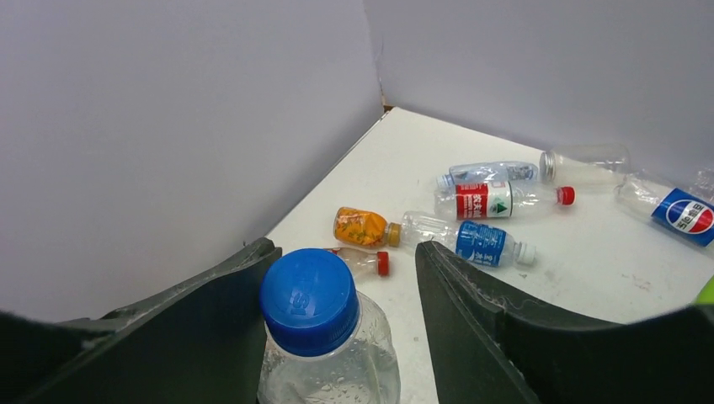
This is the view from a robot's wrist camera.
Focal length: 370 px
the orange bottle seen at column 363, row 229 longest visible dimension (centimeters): 11.6
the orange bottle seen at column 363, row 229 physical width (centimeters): 6.3
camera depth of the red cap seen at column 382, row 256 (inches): 24.1
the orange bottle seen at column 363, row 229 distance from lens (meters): 0.646
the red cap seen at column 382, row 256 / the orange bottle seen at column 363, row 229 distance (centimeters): 6.3
